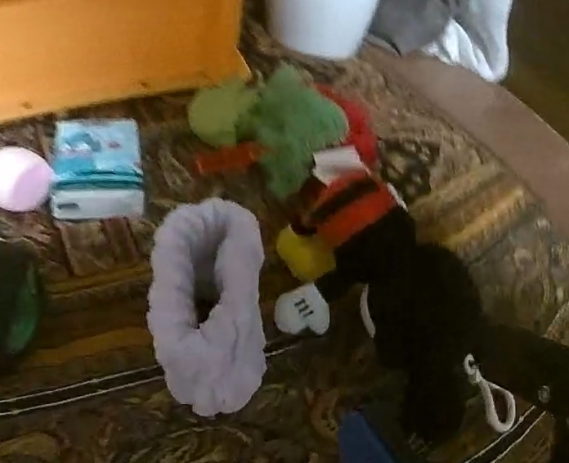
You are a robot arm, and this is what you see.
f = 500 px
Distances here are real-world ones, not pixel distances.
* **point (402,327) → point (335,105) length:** 14.4 centimetres
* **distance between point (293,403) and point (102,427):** 8.7 centimetres
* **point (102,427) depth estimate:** 19.0 centimetres
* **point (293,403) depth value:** 22.2 centimetres
